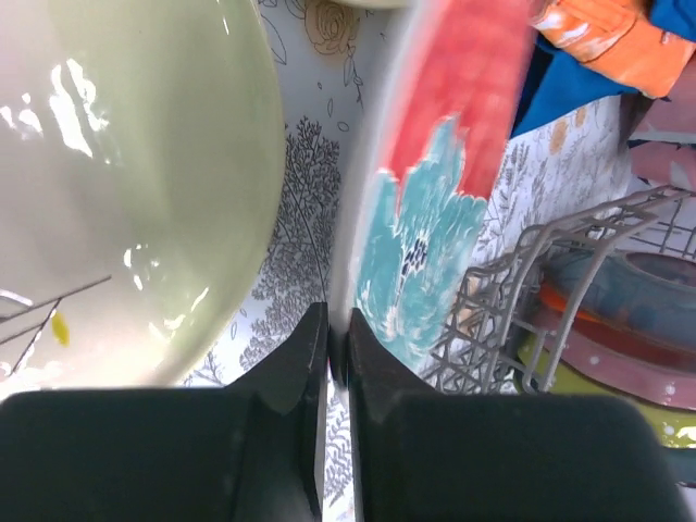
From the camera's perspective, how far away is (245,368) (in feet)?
0.707

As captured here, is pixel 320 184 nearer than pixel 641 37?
Yes

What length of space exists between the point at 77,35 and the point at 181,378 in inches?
4.98

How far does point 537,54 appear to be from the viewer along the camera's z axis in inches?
10.38

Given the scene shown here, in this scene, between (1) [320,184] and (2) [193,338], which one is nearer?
(2) [193,338]

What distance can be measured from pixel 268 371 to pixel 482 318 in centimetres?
31.9

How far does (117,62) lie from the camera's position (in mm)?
124

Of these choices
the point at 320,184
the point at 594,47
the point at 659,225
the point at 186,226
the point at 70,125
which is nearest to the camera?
the point at 70,125

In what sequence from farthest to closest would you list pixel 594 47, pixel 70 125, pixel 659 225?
pixel 659 225 > pixel 594 47 > pixel 70 125

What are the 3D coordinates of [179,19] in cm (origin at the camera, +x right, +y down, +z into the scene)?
(-4.9, -7.5, 13.0)

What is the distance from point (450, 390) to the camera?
1.271 feet

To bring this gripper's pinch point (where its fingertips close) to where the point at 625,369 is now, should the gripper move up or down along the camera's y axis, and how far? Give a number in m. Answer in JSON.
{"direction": "down", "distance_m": 0.068}

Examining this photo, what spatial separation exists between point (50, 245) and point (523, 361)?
0.420 meters

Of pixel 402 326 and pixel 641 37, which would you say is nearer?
pixel 402 326

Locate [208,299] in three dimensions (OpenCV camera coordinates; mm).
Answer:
(-54, 14, 175)

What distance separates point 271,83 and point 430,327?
0.497 ft

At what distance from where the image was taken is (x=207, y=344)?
0.179 meters

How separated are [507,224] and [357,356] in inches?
11.54

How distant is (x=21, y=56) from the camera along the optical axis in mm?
110

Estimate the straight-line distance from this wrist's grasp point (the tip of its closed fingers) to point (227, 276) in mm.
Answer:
54

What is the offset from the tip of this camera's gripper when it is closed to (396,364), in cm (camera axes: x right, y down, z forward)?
(1.4, 0.4, -5.6)

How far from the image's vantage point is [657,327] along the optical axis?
13.53 inches

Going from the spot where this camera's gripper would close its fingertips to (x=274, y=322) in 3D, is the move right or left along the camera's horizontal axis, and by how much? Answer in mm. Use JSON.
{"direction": "left", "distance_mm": 32}

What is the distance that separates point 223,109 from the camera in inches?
5.88

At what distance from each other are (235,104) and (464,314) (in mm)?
272

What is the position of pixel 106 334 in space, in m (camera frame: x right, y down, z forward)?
(-0.084, 0.025, 0.152)

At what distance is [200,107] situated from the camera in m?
0.144
